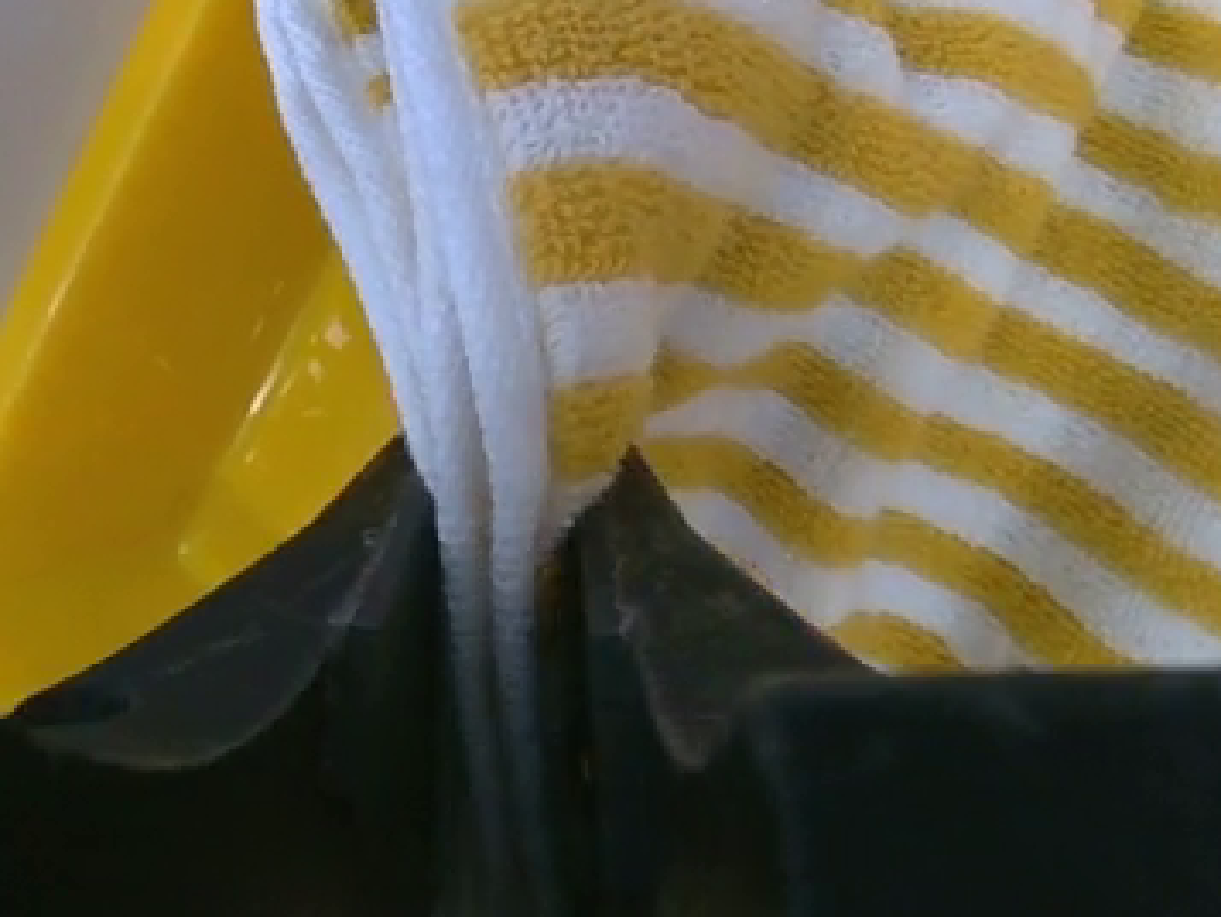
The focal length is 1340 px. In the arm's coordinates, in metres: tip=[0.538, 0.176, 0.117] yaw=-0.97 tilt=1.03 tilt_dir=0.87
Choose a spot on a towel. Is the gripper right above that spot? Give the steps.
Towel: at (1058, 295)
Spot straight below the gripper: (518, 445)
Error right in the image ≈ 0.052 m
Error up in the image ≈ 0.020 m
Image right, in the arm's axes = (cos(yaw), sin(yaw)) = (cos(-0.97), sin(-0.97)) = (0.565, -0.825)
Image up, in the arm's axes = (-sin(yaw), cos(yaw)) = (0.825, 0.565)
Move = error right × image right + error up × image up = 0.052 × (0.565, -0.825) + 0.020 × (0.825, 0.565) = (0.046, -0.032) m
New position = tip + move = (0.538, 0.176) + (0.046, -0.032) = (0.584, 0.144) m
Length of the move = √(0.046² + (-0.032)²) = 0.056 m
Lined up (within 0.02 m)? 0.056 ≥ 0.02, so no
